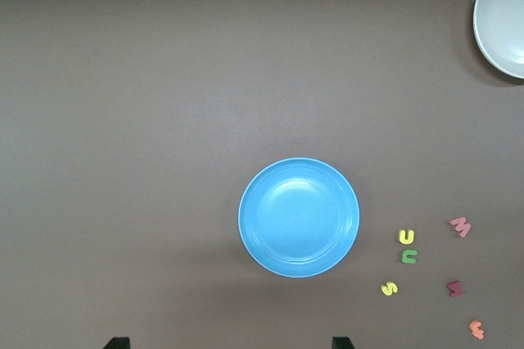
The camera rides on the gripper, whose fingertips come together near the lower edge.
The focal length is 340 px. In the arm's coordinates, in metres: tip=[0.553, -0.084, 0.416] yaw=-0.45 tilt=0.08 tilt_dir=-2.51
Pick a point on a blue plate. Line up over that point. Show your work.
Blue plate: pixel (298, 217)
Spot straight below the gripper: (256, 213)
Gap right in the image ~ 0.071 m
Gap up in the image ~ -0.007 m
Image right, in the arm's axes = (cos(yaw), sin(yaw)) = (cos(-0.45), sin(-0.45)) = (0.900, -0.435)
Image up, in the arm's axes = (-sin(yaw), cos(yaw)) = (0.435, 0.900)
Move = gap right * image right + gap up * image up = 0.071 * (0.900, -0.435) + (-0.007) * (0.435, 0.900) = (0.061, -0.037) m
Target = tip + move = (0.553, -0.084) + (0.061, -0.037) = (0.614, -0.121) m
Distance to move = sqrt(0.061**2 + (-0.037)**2) = 0.071 m
Lined up to begin with (within 0.02 m)? 0.071 >= 0.02, so no
